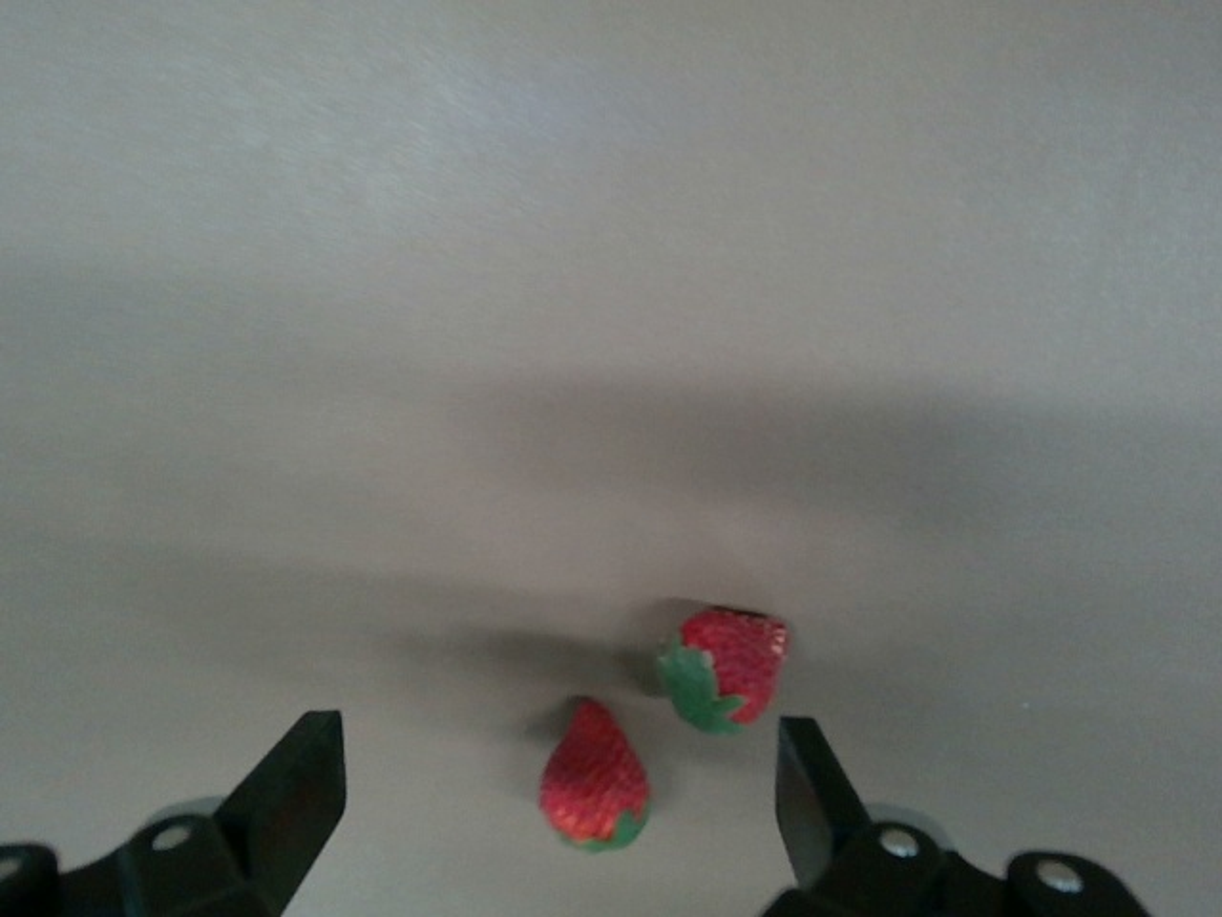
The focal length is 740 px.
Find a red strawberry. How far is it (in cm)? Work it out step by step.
Pixel: (596, 784)
Edges: (569, 841), (625, 739)
Size in the image = √((625 − 569)² + (841 − 739)²) = 116 px
Real size ≈ 3.0 cm
Depth = focal length × real size / size in the image = 740 × 3.0 / 116 = 19.1 cm
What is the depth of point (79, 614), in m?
0.214
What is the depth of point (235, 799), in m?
0.116
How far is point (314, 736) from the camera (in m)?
0.136
